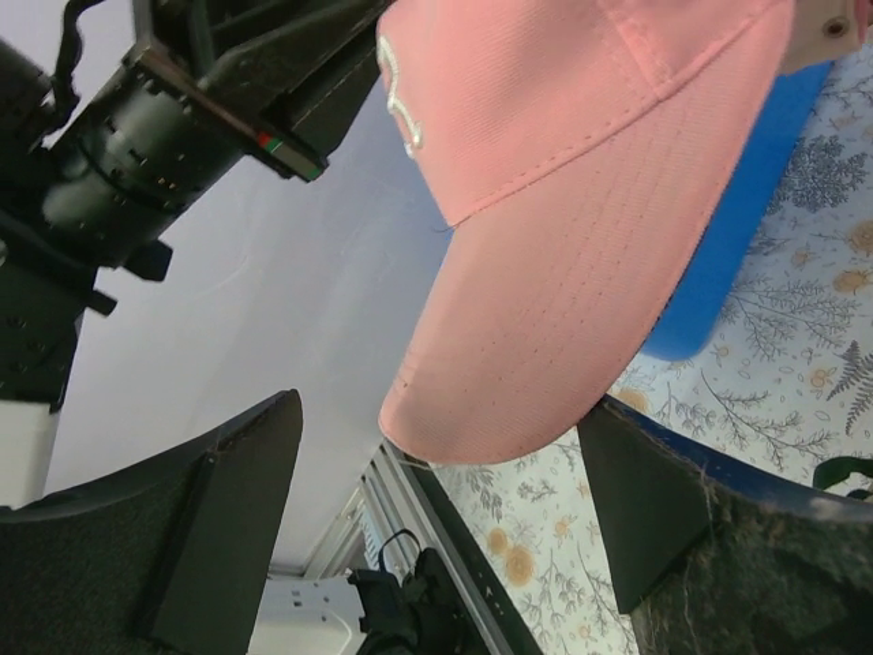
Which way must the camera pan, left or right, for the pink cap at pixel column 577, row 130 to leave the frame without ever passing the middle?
left
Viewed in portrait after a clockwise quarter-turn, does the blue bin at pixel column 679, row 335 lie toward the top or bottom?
bottom
